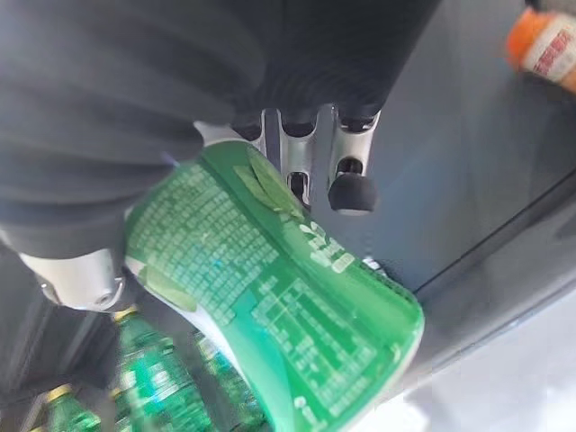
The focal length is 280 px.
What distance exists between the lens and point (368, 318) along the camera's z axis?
0.250ft

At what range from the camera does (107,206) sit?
6.8 centimetres

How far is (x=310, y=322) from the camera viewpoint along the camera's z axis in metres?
0.071

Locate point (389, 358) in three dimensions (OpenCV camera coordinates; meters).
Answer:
(0.029, 0.033, 0.073)

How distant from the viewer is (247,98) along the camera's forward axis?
0.079 m

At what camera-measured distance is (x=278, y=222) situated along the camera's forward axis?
0.267 ft

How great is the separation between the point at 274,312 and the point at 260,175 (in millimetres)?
42

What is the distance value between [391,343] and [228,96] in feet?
0.248

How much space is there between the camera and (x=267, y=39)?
0.061 metres

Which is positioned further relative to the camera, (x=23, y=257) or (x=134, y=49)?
(x=23, y=257)

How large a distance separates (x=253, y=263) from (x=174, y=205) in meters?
0.027

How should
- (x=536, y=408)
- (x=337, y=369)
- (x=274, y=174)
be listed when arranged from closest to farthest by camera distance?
1. (x=337, y=369)
2. (x=274, y=174)
3. (x=536, y=408)

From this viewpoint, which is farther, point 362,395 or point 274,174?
point 274,174

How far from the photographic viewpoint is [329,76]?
73 mm

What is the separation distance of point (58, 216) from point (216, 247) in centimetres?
3.5

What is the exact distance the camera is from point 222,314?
77 mm

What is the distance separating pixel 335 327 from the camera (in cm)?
7.1

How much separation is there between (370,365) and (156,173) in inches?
2.75

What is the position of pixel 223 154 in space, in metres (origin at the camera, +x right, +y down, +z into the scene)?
(-0.016, -0.024, 0.089)

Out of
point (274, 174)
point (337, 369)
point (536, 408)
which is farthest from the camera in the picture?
point (536, 408)

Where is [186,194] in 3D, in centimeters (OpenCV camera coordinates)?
(-2.5, -1.0, 8.0)

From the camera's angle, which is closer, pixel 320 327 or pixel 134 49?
pixel 134 49

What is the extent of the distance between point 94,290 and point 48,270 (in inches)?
0.54
